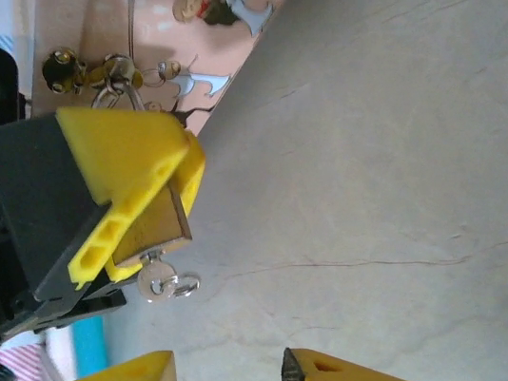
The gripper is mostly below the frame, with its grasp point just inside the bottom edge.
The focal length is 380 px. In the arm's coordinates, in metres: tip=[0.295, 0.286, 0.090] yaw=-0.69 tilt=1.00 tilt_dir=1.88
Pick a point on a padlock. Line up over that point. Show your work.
Padlock: pixel (155, 226)
Spot straight below the gripper: (392, 323)
Gap right in the picture ≈ -0.044 m
Gap up in the picture ≈ 0.036 m
Picture right, in the arm's axes = (cos(yaw), sin(yaw)) = (cos(-0.69), sin(-0.69)) = (0.771, -0.637)
Picture up, in the arm's axes = (-sin(yaw), cos(yaw)) = (0.637, 0.771)
Move = gap right × picture right + gap up × picture up = -0.044 × (0.771, -0.637) + 0.036 × (0.637, 0.771) = (-0.011, 0.056) m
New position = tip + move = (0.295, 0.286) + (-0.011, 0.056) = (0.284, 0.342) m
Length of the move = √((-0.011)² + 0.056²) = 0.057 m
Lined up before moving (within 0.02 m)? 0.057 ≥ 0.02, so no
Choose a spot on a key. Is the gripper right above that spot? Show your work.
Key: pixel (150, 280)
Spot straight below the gripper: (392, 323)
Gap right in the picture ≈ -0.048 m
Gap up in the picture ≈ 0.017 m
Picture right, in the arm's axes = (cos(yaw), sin(yaw)) = (cos(-0.69), sin(-0.69)) = (0.771, -0.637)
Picture up, in the arm's axes = (-sin(yaw), cos(yaw)) = (0.637, 0.771)
Move = gap right × picture right + gap up × picture up = -0.048 × (0.771, -0.637) + 0.017 × (0.637, 0.771) = (-0.026, 0.044) m
New position = tip + move = (0.295, 0.286) + (-0.026, 0.044) = (0.269, 0.330) m
Length of the move = √((-0.026)² + 0.044²) = 0.051 m
Lined up (within 0.02 m)? 0.051 ≥ 0.02, so no
